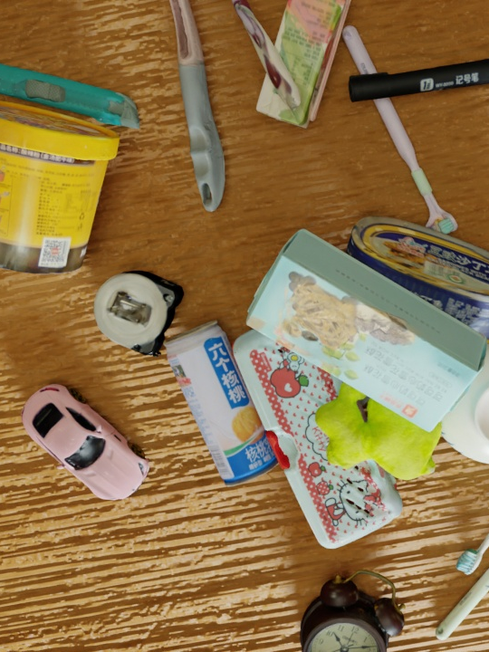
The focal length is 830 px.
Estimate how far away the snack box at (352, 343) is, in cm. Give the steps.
Opposite edges: (266, 273), (466, 391)
Physical size across the view ~ 17.9 cm
Apparent size = sqrt((466 - 266)**2 + (391 - 273)**2) = 232 px
Depth = focal length * physical size / apparent size = 830 * 17.9 / 232 = 64.0 cm
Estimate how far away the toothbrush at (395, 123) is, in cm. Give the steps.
Opposite edges: (342, 30), (448, 234)
Physical size across the view ~ 19.1 cm
Apparent size = sqrt((448 - 342)**2 + (234 - 30)**2) = 230 px
Depth = focal length * physical size / apparent size = 830 * 19.1 / 230 = 68.9 cm
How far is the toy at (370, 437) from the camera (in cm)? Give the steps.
Opposite edges: (315, 413), (434, 465)
Physical size across the view ~ 10.5 cm
Apparent size = sqrt((434 - 315)**2 + (465 - 413)**2) = 130 px
Depth = focal length * physical size / apparent size = 830 * 10.5 / 130 = 67.0 cm
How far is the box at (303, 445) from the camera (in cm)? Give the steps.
Opposite edges: (256, 331), (360, 539)
Physical size across the view ~ 19.6 cm
Apparent size = sqrt((360 - 256)**2 + (539 - 331)**2) = 233 px
Depth = focal length * physical size / apparent size = 830 * 19.6 / 233 = 69.8 cm
